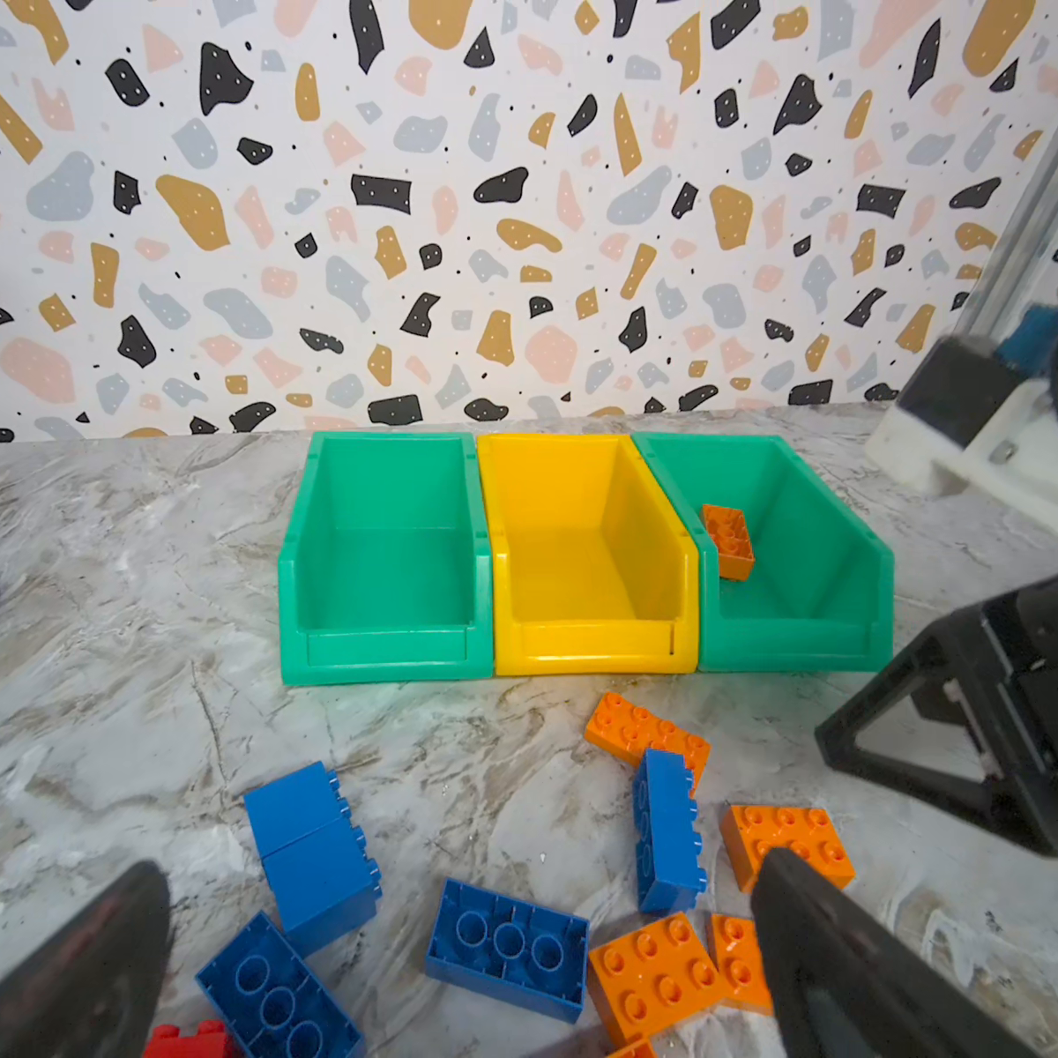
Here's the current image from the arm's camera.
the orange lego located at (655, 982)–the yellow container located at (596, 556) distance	11 inches
